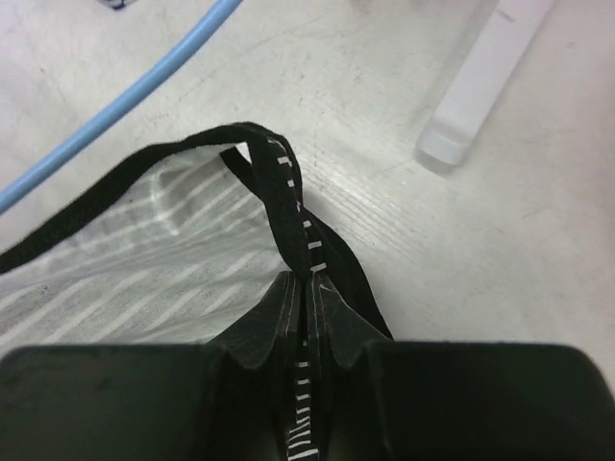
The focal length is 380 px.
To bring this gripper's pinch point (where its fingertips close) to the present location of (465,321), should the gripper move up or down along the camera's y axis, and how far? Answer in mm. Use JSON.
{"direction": "down", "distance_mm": 39}

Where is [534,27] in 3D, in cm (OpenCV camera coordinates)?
(14.1, -12.4, 23.0)

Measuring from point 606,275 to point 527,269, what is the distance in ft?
0.150

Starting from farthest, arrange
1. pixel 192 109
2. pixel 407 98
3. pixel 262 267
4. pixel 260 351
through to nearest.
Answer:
pixel 192 109 > pixel 407 98 > pixel 262 267 > pixel 260 351

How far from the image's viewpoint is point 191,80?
0.280 m

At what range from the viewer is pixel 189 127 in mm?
277

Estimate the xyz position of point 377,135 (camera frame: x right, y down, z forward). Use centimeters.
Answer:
(4.9, -6.3, 25.6)

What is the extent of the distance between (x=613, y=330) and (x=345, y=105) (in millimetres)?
219

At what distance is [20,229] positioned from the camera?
0.290 m

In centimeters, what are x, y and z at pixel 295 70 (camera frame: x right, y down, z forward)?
(-0.7, -11.3, 26.9)

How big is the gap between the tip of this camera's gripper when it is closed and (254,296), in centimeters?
5.2

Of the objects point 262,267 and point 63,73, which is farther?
point 63,73

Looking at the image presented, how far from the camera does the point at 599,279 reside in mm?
229

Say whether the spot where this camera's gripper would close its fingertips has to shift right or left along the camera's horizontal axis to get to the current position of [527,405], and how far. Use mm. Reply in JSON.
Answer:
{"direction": "right", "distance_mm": 20}

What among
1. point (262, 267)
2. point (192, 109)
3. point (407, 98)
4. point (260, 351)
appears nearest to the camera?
point (260, 351)

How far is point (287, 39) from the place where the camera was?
272mm

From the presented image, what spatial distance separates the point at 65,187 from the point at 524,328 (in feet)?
1.108

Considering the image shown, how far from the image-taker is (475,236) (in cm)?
24.2

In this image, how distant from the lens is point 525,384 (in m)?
0.031

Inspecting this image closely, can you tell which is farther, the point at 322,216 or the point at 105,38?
the point at 105,38

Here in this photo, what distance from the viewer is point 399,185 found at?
25.1cm

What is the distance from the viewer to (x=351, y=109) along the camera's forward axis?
0.261 metres

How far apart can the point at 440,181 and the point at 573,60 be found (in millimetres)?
115

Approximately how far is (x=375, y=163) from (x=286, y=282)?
0.150 meters

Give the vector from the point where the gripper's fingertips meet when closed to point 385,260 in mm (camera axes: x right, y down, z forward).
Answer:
(56, 2, 99)

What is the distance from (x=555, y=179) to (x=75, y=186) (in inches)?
13.32

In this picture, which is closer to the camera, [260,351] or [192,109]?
[260,351]
